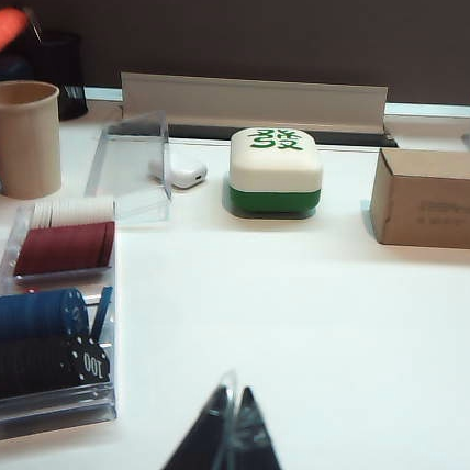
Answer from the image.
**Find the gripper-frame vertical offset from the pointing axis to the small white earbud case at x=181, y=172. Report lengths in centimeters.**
Down by 13.4 centimeters

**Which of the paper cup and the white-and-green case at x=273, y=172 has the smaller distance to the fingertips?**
The white-and-green case

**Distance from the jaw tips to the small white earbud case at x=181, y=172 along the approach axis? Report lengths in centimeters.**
39.3 centimeters

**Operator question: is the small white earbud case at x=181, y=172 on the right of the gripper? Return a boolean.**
False

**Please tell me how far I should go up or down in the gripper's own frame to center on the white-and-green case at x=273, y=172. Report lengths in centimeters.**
Down by 10.8 centimeters

